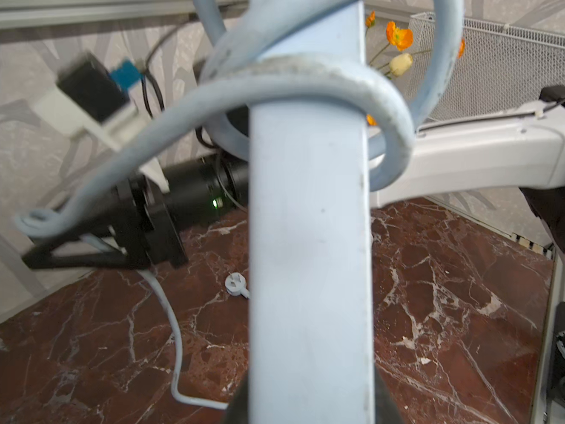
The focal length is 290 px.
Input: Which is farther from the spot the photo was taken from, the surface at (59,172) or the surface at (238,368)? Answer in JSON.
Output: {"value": "surface at (59,172)"}
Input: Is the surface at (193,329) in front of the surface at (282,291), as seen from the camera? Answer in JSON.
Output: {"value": false}
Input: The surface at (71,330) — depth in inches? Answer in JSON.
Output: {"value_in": 19.7}
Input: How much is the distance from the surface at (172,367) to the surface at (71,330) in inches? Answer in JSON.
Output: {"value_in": 7.2}
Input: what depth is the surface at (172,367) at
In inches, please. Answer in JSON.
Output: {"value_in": 17.8}
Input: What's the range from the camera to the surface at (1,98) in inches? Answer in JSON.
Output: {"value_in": 17.0}
